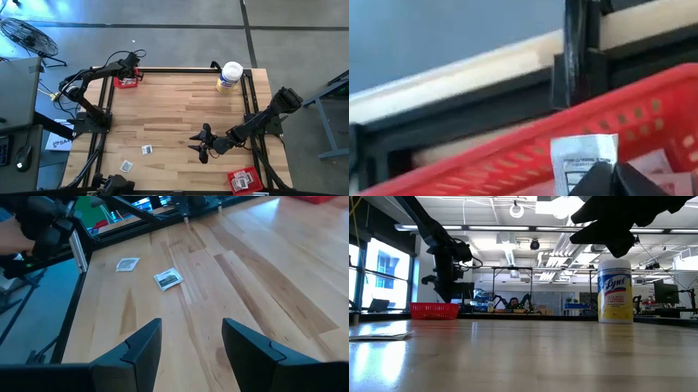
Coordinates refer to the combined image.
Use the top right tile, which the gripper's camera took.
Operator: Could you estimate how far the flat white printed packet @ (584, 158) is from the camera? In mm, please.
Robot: 102 mm
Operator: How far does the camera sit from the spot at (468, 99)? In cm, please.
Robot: 17.8 cm
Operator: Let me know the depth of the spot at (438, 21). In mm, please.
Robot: 1448 mm
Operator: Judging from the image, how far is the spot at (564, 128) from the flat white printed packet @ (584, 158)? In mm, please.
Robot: 18 mm
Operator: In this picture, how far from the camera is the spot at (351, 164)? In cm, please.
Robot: 19.0 cm
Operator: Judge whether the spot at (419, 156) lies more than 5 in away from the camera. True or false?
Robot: true
